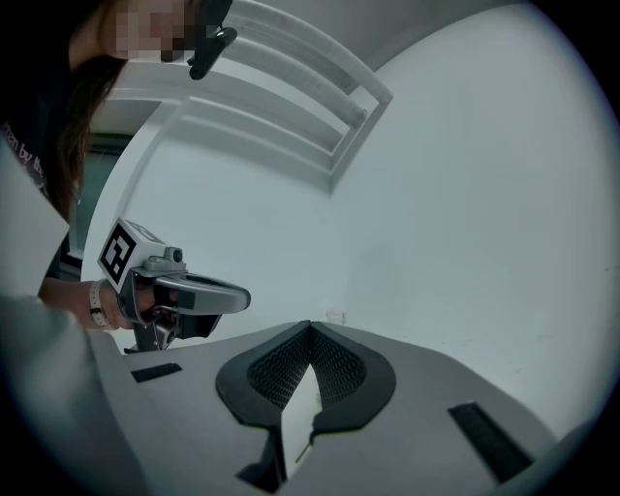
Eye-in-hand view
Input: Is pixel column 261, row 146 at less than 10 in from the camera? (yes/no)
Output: no
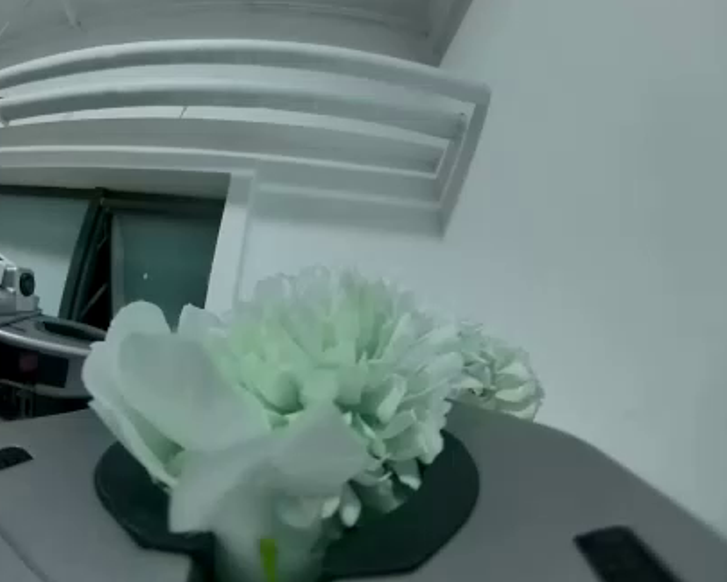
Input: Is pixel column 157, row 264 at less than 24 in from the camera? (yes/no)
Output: no
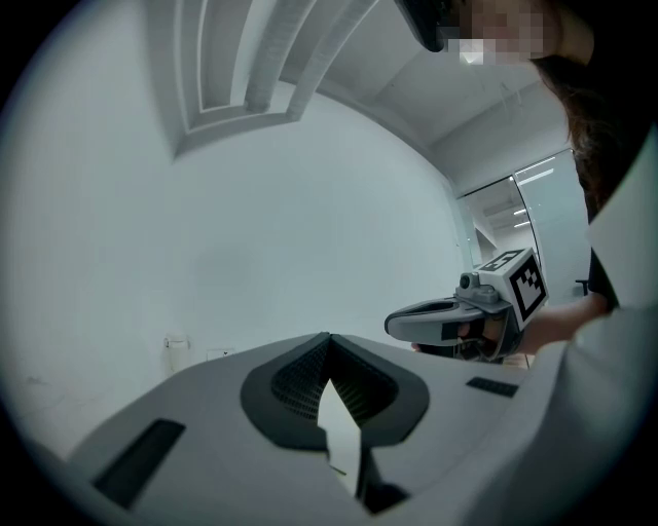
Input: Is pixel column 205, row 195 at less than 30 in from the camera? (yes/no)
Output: yes
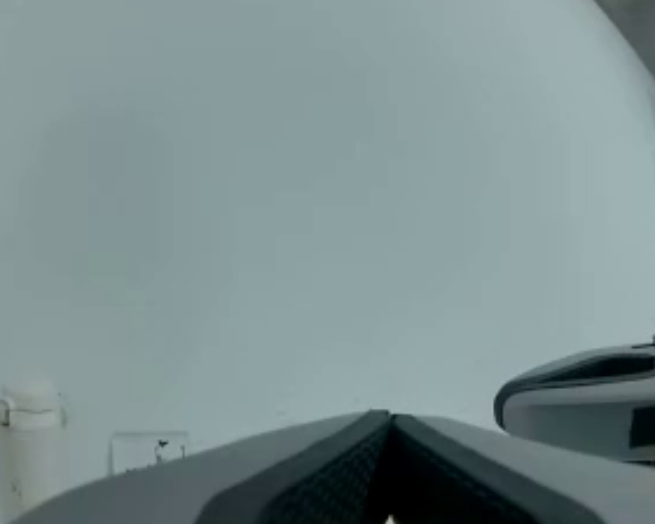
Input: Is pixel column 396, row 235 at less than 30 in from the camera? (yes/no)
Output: yes
